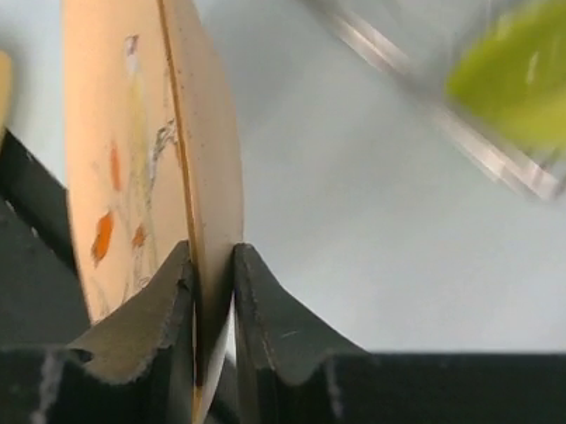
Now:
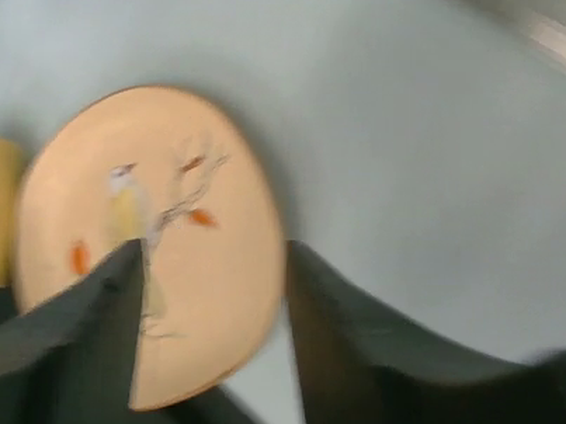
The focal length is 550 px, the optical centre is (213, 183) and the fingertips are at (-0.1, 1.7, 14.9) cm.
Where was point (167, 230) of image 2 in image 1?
[161, 160]
